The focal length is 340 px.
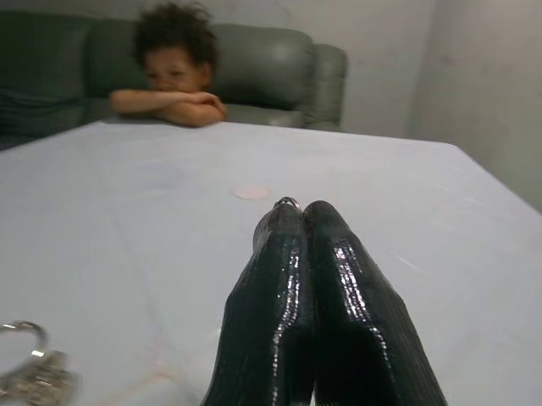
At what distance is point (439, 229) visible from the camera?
1.228ft

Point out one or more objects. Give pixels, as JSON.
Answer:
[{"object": "small metal ring", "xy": [287, 200]}]

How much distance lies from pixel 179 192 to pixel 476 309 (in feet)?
1.049

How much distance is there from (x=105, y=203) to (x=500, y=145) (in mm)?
956

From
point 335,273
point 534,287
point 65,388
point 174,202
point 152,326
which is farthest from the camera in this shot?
point 174,202

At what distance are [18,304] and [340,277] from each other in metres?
0.249

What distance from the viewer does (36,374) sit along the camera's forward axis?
0.182 meters

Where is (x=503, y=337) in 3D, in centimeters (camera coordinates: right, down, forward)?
(16.1, 9.6, 23.6)

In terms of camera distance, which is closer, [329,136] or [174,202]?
[174,202]

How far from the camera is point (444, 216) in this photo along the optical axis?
40.5cm

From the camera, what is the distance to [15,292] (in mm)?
238

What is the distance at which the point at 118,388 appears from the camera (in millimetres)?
185

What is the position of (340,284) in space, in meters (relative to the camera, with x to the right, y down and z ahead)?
(0.013, 0.016, 0.064)

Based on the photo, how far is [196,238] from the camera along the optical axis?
325mm

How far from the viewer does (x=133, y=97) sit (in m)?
0.806

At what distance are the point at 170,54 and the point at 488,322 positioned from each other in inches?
31.68

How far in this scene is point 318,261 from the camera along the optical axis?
0.070 meters

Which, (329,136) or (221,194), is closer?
(221,194)
